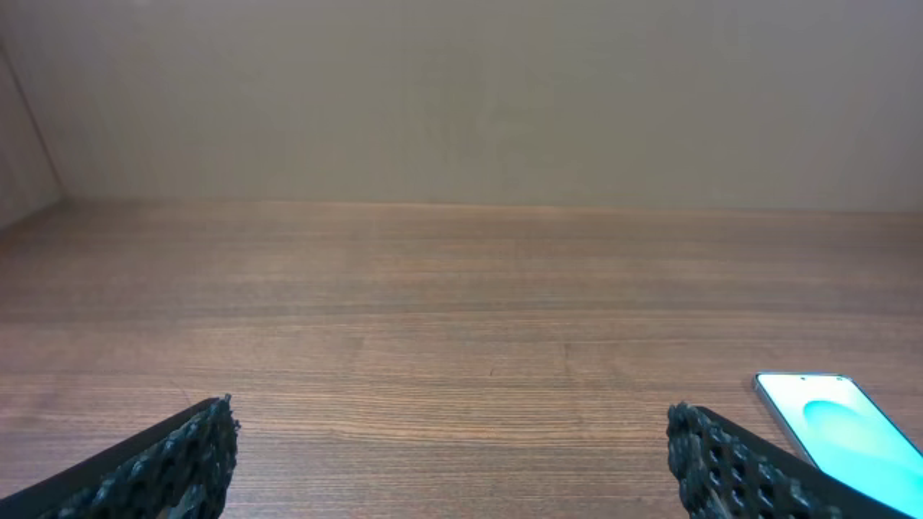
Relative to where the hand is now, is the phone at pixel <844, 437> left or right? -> Right.
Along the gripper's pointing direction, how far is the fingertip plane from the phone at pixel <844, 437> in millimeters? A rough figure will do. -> 146 mm.
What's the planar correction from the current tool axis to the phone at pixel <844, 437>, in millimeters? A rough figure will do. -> Right by 246 mm; down by 160 mm.
